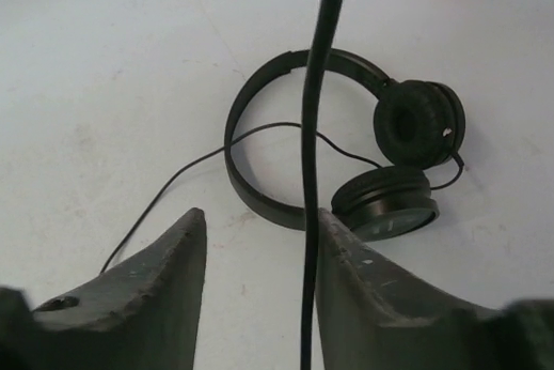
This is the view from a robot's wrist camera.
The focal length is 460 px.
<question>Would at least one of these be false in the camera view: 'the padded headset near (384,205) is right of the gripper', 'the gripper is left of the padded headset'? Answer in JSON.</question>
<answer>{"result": "no"}</answer>
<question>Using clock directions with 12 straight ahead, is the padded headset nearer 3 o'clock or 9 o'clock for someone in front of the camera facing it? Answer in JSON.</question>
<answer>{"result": "9 o'clock"}</answer>
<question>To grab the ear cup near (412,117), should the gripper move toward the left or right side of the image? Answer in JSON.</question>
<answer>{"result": "right"}</answer>
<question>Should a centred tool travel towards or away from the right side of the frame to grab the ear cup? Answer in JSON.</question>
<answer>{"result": "towards"}</answer>
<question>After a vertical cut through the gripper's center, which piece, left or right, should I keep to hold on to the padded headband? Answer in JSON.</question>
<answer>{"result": "right"}</answer>
